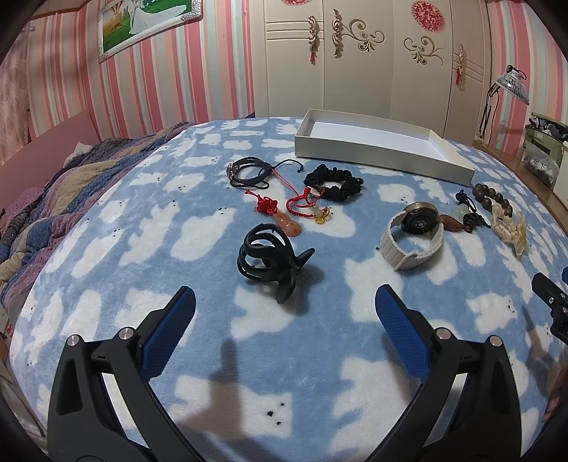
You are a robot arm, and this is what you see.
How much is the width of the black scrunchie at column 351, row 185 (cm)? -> 6.8
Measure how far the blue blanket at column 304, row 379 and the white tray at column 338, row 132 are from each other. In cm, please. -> 46.1
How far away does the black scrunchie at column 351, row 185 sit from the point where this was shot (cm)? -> 24.6
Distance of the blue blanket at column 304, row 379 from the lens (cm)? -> 10.8
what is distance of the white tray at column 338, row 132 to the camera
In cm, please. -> 44.2
